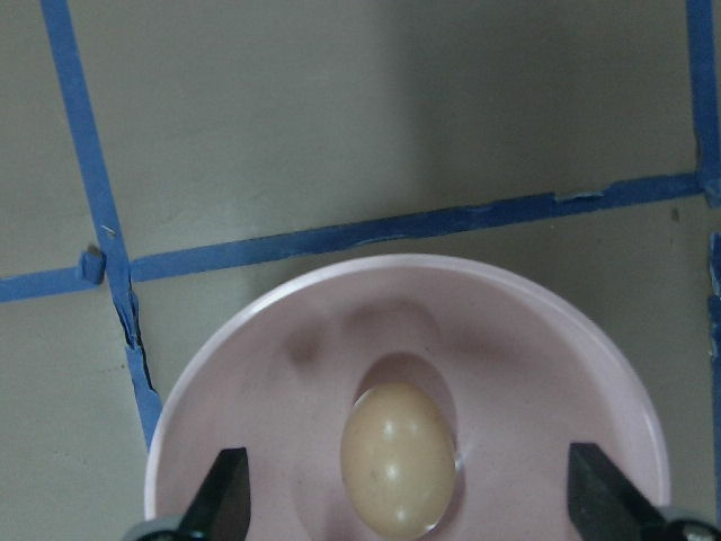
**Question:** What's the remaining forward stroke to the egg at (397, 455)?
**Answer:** around 2.0 cm

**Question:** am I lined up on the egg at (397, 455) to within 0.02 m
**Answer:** yes

